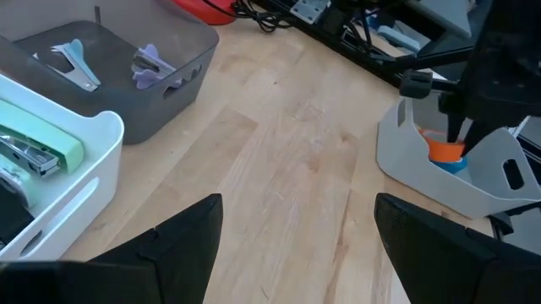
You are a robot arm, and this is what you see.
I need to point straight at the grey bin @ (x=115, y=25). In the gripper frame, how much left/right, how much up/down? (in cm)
Left 20.2 centimeters / up 9.0 centimeters

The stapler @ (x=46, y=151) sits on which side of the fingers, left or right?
Left

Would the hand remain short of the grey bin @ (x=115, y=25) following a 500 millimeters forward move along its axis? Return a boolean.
False

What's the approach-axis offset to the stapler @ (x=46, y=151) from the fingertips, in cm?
10.4 centimeters

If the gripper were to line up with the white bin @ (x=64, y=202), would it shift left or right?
Left

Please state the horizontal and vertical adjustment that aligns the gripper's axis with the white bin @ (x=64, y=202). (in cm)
Left 12.9 centimeters / down 2.3 centimeters

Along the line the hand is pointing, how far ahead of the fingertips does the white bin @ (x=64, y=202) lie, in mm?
39 millimeters

